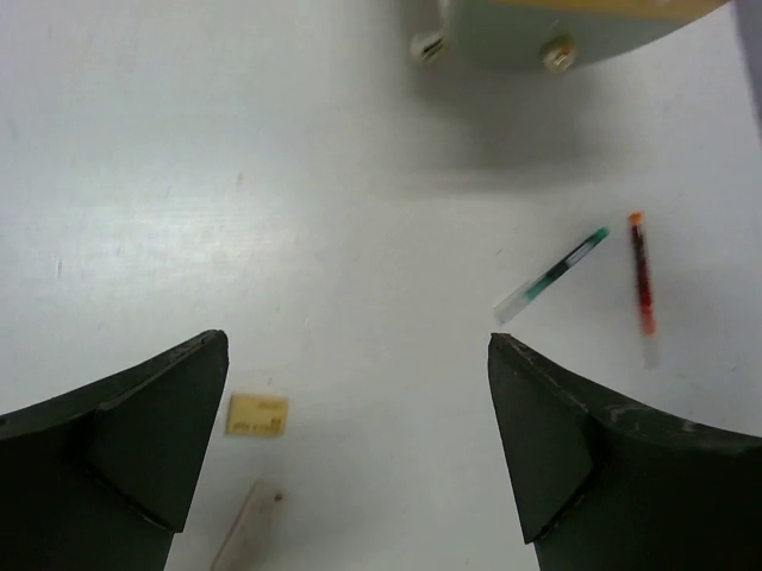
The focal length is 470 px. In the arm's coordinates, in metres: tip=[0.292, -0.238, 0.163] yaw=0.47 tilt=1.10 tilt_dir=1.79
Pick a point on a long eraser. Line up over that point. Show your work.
Long eraser: pixel (248, 535)
Going straight down, the gripper lands at: (255, 353)
Offset right in the picture ~ -0.002 m
Offset up in the picture ~ -0.102 m
Picture right, in the arm's axes = (cos(yaw), sin(yaw)) = (cos(0.47), sin(0.47)) = (0.892, 0.453)
Picture up, in the arm's axes = (-sin(yaw), cos(yaw)) = (-0.453, 0.892)
Move = offset right * picture right + offset up * picture up = -0.002 * (0.892, 0.453) + (-0.102) * (-0.453, 0.892) = (0.044, -0.092) m
Target = tip + move = (0.292, -0.238) + (0.044, -0.092) = (0.336, -0.330) m
Length of the move = sqrt(0.044**2 + (-0.092)**2) = 0.102 m
Lined up to begin with (within 0.02 m)? 0.102 >= 0.02, so no
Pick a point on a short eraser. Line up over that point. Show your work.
Short eraser: pixel (257, 414)
Going straight down, the gripper lands at: (255, 353)
Offset right in the picture ~ 0.001 m
Offset up in the picture ~ -0.035 m
Picture right, in the arm's axes = (cos(yaw), sin(yaw)) = (cos(0.47), sin(0.47)) = (0.892, 0.453)
Picture up, in the arm's axes = (-sin(yaw), cos(yaw)) = (-0.453, 0.892)
Move = offset right * picture right + offset up * picture up = 0.001 * (0.892, 0.453) + (-0.035) * (-0.453, 0.892) = (0.017, -0.031) m
Target = tip + move = (0.292, -0.238) + (0.017, -0.031) = (0.309, -0.269) m
Length of the move = sqrt(0.017**2 + (-0.031)**2) = 0.035 m
Lined up to begin with (within 0.02 m)? 0.035 >= 0.02, so no
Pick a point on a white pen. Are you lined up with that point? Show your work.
White pen: pixel (551, 276)
Going straight down, the gripper lands at: (255, 353)
Offset right in the picture ~ 0.233 m
Offset up in the picture ~ 0.066 m
Picture right, in the arm's axes = (cos(yaw), sin(yaw)) = (cos(0.47), sin(0.47)) = (0.892, 0.453)
Picture up, in the arm's axes = (-sin(yaw), cos(yaw)) = (-0.453, 0.892)
Move = offset right * picture right + offset up * picture up = 0.233 * (0.892, 0.453) + 0.066 * (-0.453, 0.892) = (0.178, 0.164) m
Target = tip + move = (0.292, -0.238) + (0.178, 0.164) = (0.470, -0.074) m
Length of the move = sqrt(0.178**2 + 0.164**2) = 0.242 m
Lined up (within 0.02 m)? 0.242 >= 0.02, so no
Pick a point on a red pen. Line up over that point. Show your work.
Red pen: pixel (643, 280)
Going straight down, the gripper lands at: (255, 353)
Offset right in the picture ~ 0.344 m
Offset up in the picture ~ 0.072 m
Picture right, in the arm's axes = (cos(yaw), sin(yaw)) = (cos(0.47), sin(0.47)) = (0.892, 0.453)
Picture up, in the arm's axes = (-sin(yaw), cos(yaw)) = (-0.453, 0.892)
Move = offset right * picture right + offset up * picture up = 0.344 * (0.892, 0.453) + 0.072 * (-0.453, 0.892) = (0.274, 0.220) m
Target = tip + move = (0.292, -0.238) + (0.274, 0.220) = (0.566, -0.018) m
Length of the move = sqrt(0.274**2 + 0.220**2) = 0.351 m
Lined up to begin with (within 0.02 m)? 0.351 >= 0.02, so no
